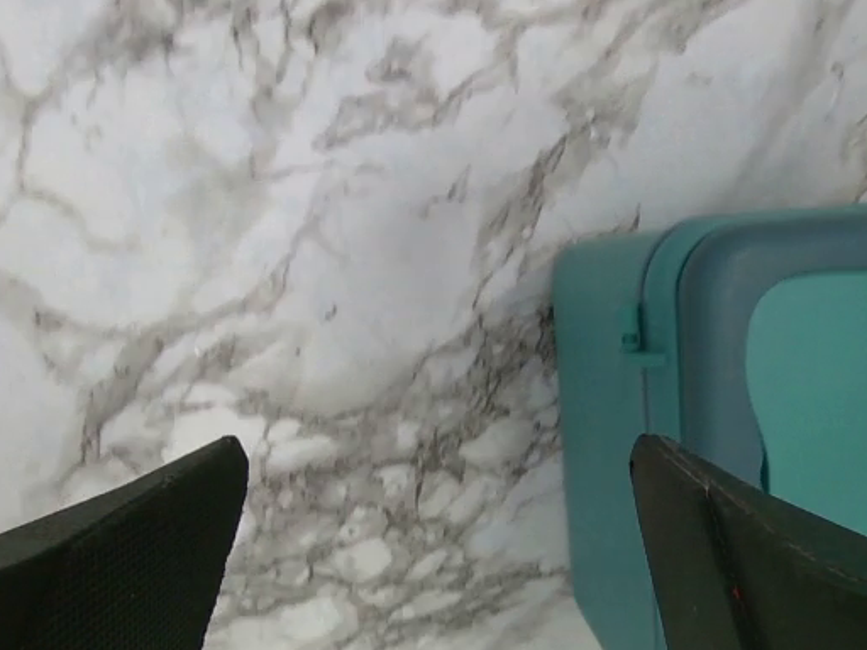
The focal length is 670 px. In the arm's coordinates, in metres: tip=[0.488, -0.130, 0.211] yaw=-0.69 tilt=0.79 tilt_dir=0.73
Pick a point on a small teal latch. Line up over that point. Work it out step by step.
Small teal latch: pixel (632, 342)
Where the gripper would land: (395, 367)
Error right in the image ≈ 0.076 m
Error up in the image ≈ 0.018 m
Image right, in the arm's axes = (cos(yaw), sin(yaw)) = (cos(-0.69), sin(-0.69)) = (0.771, -0.637)
Image up, in the arm's axes = (-sin(yaw), cos(yaw)) = (0.637, 0.771)
Move = error right × image right + error up × image up = 0.076 × (0.771, -0.637) + 0.018 × (0.637, 0.771) = (0.070, -0.035) m
New position = tip + move = (0.488, -0.130) + (0.070, -0.035) = (0.558, -0.165) m
Distance to move = √(0.070² + (-0.035)²) = 0.078 m
Lined up before the move (within 0.02 m)? 0.078 ≥ 0.02, so no
